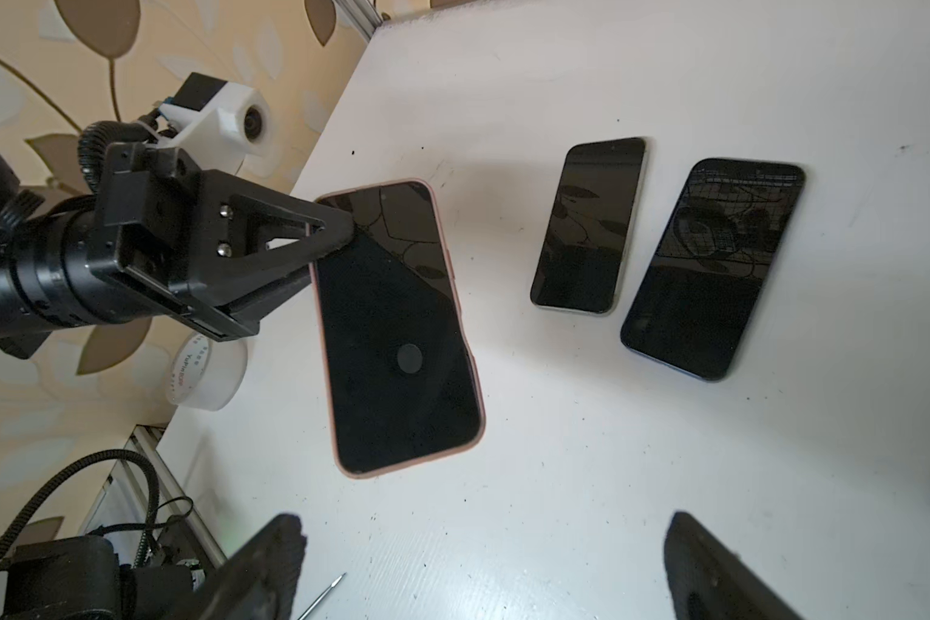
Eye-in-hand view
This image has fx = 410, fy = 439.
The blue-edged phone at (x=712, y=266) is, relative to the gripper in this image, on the right.
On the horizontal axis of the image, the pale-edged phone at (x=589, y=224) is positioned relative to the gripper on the right.
